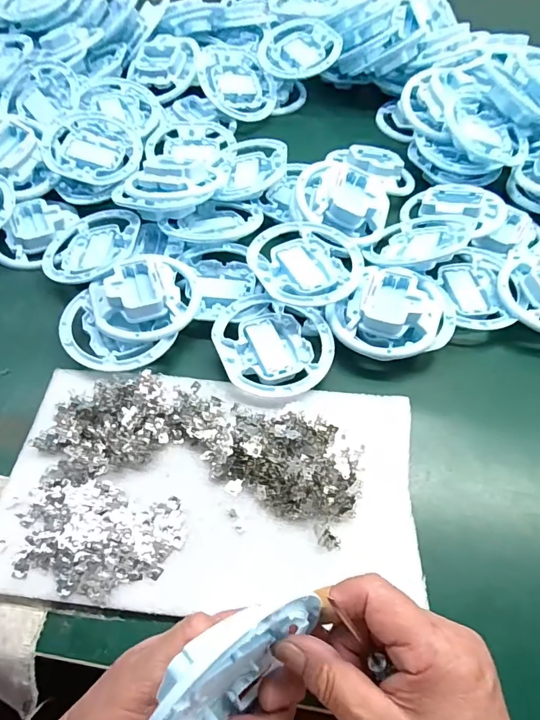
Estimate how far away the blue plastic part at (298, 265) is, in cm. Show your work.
Edges: (246, 263), (364, 263)
Physical span ≈ 10.9 cm
Apparent span = 364 − 246 = 118 px
Focal length ≈ 450 px
Depth = focal length × physical span ÷ apparent span = 450 × 10.9 ÷ 118 = 41.6 cm
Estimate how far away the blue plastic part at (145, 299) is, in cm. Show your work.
Edges: (90, 299), (201, 299)
Physical span ≈ 10.0 cm
Apparent span = 201 − 90 = 111 px
Depth = focal length × physical span ÷ apparent span = 450 × 10.0 ÷ 111 = 40.5 cm
